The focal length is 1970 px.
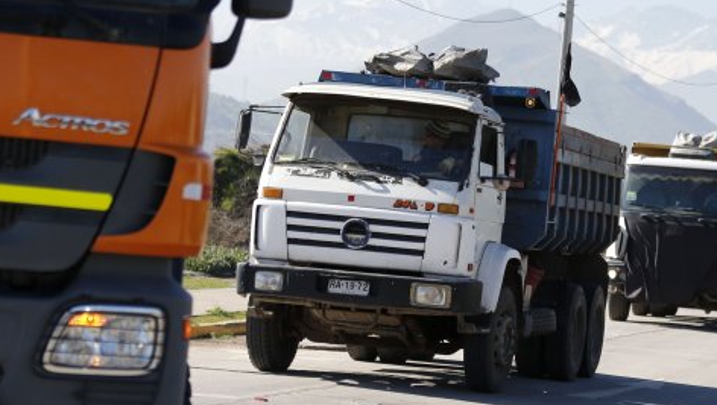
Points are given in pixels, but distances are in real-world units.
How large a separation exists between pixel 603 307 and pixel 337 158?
5.78 metres

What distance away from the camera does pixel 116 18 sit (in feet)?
22.0

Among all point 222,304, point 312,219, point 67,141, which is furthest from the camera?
point 222,304

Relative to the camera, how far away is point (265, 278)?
17.6 meters

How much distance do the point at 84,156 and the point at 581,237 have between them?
14.6 meters

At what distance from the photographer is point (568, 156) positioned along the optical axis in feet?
65.8

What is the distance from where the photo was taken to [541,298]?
67.5 feet

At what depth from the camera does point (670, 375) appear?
23.3 meters

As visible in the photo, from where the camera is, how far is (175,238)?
21.9 feet

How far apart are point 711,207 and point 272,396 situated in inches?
621

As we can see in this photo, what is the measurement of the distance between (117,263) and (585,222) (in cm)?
1473

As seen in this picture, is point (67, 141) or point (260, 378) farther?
point (260, 378)

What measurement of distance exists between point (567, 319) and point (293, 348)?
127 inches

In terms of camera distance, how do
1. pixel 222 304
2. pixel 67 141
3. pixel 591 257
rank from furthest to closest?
pixel 222 304 → pixel 591 257 → pixel 67 141

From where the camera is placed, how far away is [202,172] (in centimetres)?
679

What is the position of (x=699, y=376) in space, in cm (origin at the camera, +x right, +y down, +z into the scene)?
(406, 208, 2341)

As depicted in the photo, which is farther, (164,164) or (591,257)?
(591,257)

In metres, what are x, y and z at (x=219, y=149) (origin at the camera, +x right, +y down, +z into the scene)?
(-3.25, -1.24, 46.33)

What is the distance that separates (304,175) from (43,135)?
10.9 m

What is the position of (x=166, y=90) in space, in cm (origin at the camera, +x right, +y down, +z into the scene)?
(-65, -38, 670)

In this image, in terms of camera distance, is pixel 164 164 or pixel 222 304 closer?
pixel 164 164

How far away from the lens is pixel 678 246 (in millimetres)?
30954

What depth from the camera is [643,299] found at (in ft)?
103
